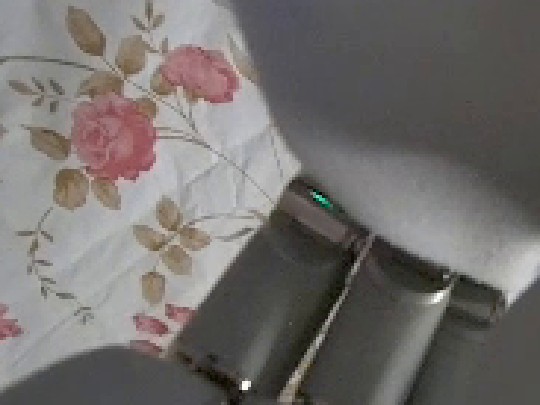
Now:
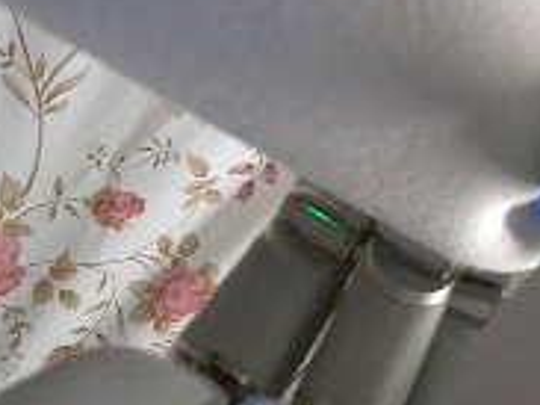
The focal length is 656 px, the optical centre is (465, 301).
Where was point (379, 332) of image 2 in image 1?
moved
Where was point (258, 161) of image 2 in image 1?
out of view
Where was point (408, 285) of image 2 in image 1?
moved
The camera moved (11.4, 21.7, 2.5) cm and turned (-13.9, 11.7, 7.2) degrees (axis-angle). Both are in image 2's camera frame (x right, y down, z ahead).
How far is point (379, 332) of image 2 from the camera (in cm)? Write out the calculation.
In image 1: it moved, so can't triangulate
Depth ~ 11.2 cm
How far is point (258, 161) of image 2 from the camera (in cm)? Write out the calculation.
In image 1: out of view, so can't triangulate
Depth ~ 63.8 cm
